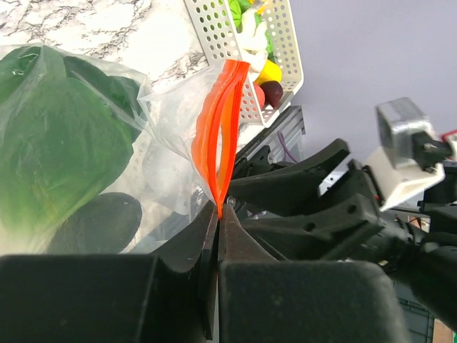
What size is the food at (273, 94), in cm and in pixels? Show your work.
Physical span ≈ 5.6 cm
Endpoints: (269, 80), (278, 108)
Span in the image = √((278 − 269)² + (108 − 80)²) = 29 px
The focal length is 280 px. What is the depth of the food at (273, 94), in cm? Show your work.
Depth = focal length × physical span ÷ span in the image = 280 × 5.6 ÷ 29 = 54.1 cm
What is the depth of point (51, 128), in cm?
29.9
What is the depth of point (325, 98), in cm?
75.9
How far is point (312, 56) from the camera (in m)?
0.714
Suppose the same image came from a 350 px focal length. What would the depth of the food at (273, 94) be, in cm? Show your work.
Depth = focal length × physical span ÷ span in the image = 350 × 5.6 ÷ 29 = 67.6 cm
